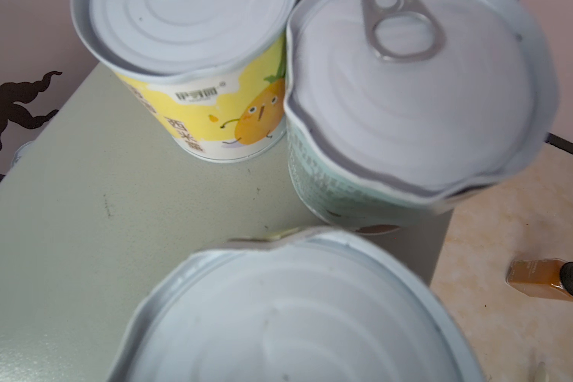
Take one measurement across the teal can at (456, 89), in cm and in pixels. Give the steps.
Actual span ~ 7.4 cm
Edge pixels: (284, 101), (557, 83)
Apparent span = sqrt((557 - 284)**2 + (101 - 83)**2) = 274 px
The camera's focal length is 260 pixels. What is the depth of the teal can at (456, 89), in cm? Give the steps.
Distance from the camera = focal length * actual span / apparent span = 260 * 7.4 / 274 = 7.0 cm
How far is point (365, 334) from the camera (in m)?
0.05
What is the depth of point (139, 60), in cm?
7.9
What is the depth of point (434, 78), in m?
0.07
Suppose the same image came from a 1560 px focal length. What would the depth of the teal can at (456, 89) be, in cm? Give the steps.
Distance from the camera = focal length * actual span / apparent span = 1560 * 7.4 / 274 = 42.1 cm
